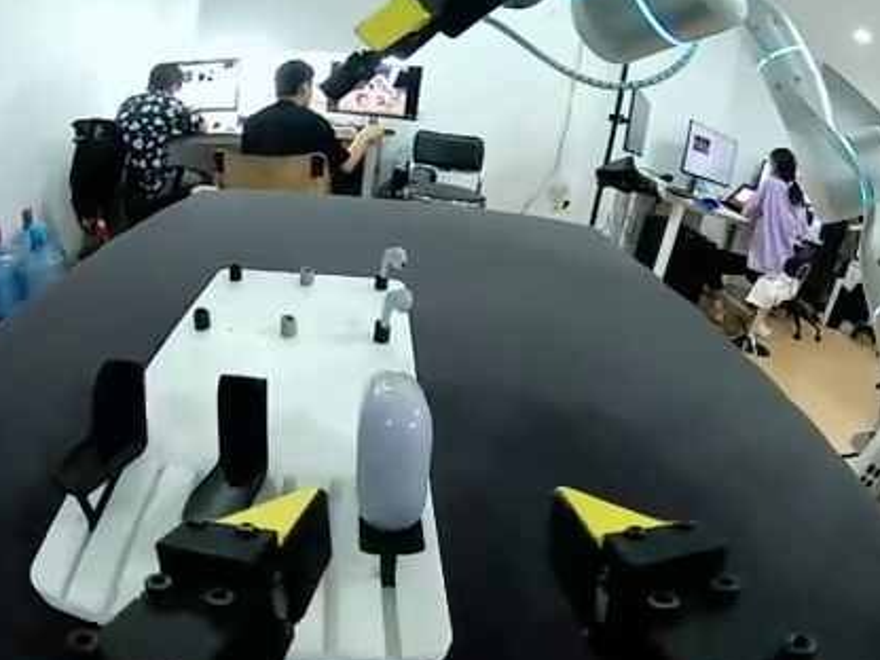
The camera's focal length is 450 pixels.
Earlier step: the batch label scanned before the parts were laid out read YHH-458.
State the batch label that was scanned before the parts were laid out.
The scanned batch label was YHH-458.

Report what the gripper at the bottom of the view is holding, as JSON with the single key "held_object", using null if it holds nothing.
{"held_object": null}

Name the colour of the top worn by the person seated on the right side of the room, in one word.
Purple

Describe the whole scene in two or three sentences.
A white board with black holders, small pegs, two pale earbuds and a rounded pale lavender object sits on a dark table, with two black and yellow gripper jaws in the foreground. Behind the table, three people sit at desks with computer monitors. Part of a silvery robot arm with glowing light strips is visible at the upper right.

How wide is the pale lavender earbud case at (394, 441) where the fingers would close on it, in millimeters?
22 millimetres

